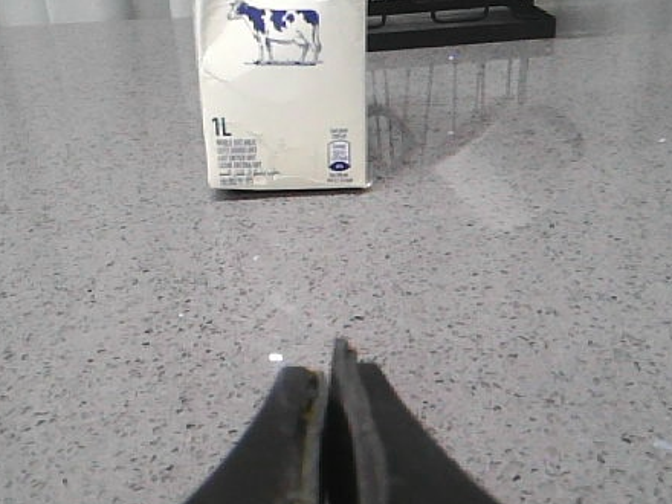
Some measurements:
What's the distance from my viewpoint to point (x=26, y=199) in mm? A rough figure will do. Tell me briefly.
Point (x=26, y=199) sits about 362 millimeters away.
What's the camera depth reading for point (x=474, y=297) in mm? A rough figure will do. Tell me briefly.
Estimated at 267 millimeters.
how far between point (x=474, y=297) and point (x=345, y=248)
Give it in mm. A rough figure will do. Tell me briefly.
About 61 millimeters apart.
Give me the direct distance from point (x=258, y=153) to point (x=101, y=219). Give it in mm. A rough figure will do. Tell me briefly.
About 78 millimeters apart.
